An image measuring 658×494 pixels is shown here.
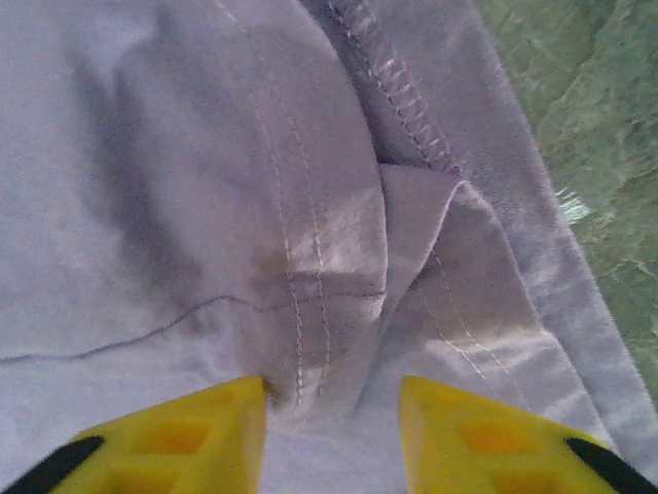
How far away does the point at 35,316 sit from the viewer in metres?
0.113

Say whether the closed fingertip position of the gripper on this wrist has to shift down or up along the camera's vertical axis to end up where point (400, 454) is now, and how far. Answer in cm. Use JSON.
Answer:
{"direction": "down", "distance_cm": 3.3}

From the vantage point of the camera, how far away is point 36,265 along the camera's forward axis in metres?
0.106

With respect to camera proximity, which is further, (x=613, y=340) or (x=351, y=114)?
(x=613, y=340)

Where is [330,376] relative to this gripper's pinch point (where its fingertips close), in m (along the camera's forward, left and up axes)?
(0.004, 0.001, 0.003)

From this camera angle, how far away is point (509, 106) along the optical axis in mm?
78

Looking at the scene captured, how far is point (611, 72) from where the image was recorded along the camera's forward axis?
73mm

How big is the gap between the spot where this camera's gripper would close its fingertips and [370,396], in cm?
2.3

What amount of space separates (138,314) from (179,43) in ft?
0.223

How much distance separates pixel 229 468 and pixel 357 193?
5.4 cm

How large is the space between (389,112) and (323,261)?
0.109 feet

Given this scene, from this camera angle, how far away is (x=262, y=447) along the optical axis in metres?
0.090

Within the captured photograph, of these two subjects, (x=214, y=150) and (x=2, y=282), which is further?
(x=2, y=282)

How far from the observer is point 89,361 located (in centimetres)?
12.0

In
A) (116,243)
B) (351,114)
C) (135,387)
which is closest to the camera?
(351,114)

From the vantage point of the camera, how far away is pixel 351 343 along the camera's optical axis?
9.4cm

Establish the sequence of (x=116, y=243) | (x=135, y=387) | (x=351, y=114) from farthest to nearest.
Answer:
(x=135, y=387)
(x=116, y=243)
(x=351, y=114)

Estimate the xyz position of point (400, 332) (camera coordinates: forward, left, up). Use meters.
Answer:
(0.099, -0.017, -0.022)

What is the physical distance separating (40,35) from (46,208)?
39 mm

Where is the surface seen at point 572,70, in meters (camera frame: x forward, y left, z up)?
(0.073, -0.044, 0.032)

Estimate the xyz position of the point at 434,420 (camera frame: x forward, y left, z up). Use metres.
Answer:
(0.070, -0.018, -0.031)

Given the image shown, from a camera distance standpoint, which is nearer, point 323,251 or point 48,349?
point 323,251

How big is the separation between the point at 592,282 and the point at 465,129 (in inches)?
1.93

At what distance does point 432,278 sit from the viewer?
3.60 inches

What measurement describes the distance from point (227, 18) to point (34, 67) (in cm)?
4.3

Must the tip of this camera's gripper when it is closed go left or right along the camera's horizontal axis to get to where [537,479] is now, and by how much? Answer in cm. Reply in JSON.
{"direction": "right", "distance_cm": 2.9}

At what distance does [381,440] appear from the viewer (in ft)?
0.412
